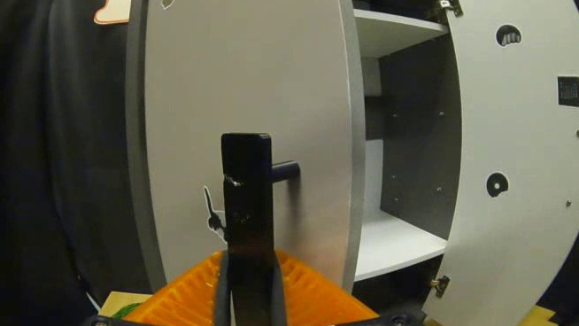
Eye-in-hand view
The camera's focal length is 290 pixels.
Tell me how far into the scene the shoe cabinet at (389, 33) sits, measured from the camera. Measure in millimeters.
436 mm
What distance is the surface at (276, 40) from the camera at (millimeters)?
148 mm
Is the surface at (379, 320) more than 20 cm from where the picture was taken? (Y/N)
N
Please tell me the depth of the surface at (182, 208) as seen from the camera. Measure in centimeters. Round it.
25 cm
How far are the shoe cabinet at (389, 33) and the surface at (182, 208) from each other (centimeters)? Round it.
46 cm
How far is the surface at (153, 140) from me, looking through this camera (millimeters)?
270 mm
